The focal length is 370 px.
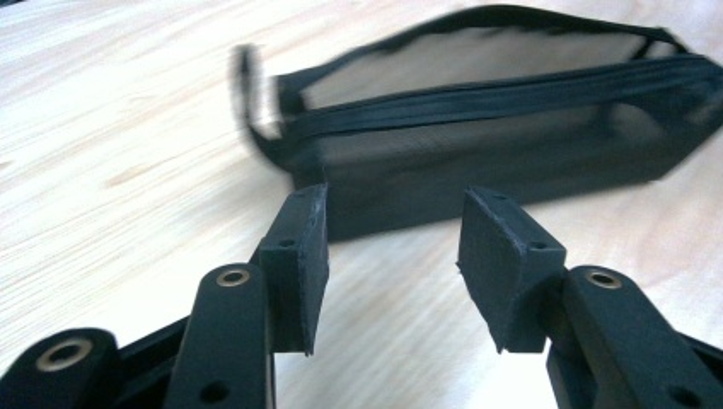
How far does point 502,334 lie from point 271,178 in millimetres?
155

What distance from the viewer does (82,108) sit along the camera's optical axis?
23.9 cm

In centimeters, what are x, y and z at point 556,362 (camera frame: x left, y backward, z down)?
(-3.7, -7.0, 3.0)

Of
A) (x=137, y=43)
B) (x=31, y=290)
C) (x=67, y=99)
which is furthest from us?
(x=137, y=43)

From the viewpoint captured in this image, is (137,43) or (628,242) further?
(137,43)

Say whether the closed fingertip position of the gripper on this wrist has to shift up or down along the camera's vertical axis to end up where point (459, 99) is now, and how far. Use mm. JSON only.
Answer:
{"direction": "up", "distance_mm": 44}

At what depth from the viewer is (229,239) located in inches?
7.21

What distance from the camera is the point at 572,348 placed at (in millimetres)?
68

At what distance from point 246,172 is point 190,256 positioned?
0.182ft

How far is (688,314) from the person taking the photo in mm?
163

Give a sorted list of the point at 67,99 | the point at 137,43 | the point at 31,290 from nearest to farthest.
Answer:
the point at 31,290 < the point at 67,99 < the point at 137,43

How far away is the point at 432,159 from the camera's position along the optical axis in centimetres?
14.3

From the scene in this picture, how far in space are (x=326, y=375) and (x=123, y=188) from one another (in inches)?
5.88

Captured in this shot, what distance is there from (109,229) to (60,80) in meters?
0.146

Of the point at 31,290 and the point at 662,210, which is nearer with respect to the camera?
the point at 31,290

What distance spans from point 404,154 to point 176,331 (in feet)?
0.315

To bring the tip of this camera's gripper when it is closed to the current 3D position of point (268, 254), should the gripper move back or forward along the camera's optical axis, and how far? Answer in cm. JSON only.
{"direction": "back", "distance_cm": 4.0}

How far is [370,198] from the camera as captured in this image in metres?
0.158

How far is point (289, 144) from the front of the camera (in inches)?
5.22

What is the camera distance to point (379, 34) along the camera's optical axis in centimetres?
29.3

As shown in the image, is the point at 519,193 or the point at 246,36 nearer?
the point at 519,193

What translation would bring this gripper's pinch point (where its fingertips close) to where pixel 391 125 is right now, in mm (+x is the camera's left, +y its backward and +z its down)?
(-1, -22, -37)

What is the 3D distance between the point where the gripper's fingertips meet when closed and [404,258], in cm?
6.8

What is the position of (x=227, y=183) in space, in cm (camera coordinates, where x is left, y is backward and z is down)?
(7.4, -20.4, -1.2)

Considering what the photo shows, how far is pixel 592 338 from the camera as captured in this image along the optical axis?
59 millimetres

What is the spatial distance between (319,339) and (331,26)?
24.8cm

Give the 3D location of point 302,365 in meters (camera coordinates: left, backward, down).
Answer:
(0.024, -0.149, 0.065)
